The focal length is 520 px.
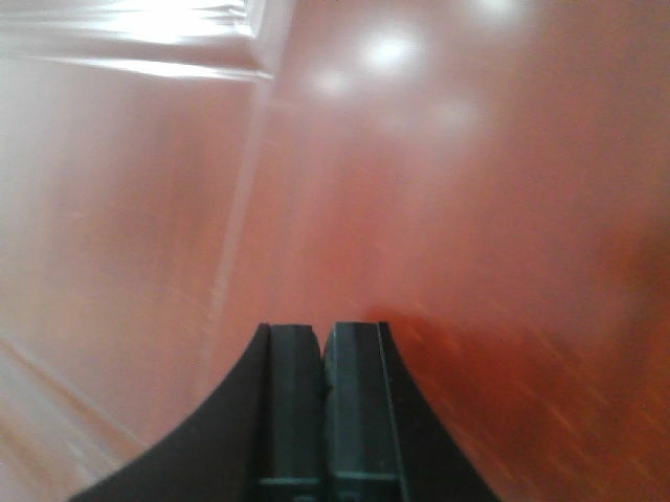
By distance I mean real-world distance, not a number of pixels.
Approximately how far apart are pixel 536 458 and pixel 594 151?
6.9 centimetres

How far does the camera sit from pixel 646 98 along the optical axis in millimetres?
106

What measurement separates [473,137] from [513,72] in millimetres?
16

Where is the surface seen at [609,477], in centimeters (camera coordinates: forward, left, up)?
(11.0, -6.1, -5.3)

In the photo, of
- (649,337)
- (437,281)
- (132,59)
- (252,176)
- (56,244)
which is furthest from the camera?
(56,244)

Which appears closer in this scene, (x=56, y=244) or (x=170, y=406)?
(x=170, y=406)

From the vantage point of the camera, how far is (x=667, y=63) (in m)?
0.14

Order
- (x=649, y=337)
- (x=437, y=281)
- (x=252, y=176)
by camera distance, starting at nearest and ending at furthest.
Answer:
(x=649, y=337) → (x=437, y=281) → (x=252, y=176)

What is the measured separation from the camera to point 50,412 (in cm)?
21.5

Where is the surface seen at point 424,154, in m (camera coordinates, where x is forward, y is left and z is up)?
(0.128, -0.025, 0.018)

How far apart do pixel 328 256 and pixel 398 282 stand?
0.02 metres

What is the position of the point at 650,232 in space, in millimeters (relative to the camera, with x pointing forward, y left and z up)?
(106, -67, -1)

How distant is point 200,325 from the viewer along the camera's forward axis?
0.563ft

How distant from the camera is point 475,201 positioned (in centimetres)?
12.2

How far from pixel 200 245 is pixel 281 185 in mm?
39

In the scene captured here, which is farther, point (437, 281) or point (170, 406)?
point (170, 406)

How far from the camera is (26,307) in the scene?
229 mm

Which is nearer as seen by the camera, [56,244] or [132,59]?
[132,59]

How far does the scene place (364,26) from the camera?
136 millimetres

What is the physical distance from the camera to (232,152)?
16.1cm

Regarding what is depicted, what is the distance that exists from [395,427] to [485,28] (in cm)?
9.1

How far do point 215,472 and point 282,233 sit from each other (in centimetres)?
9.2

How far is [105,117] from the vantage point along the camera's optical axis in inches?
7.70
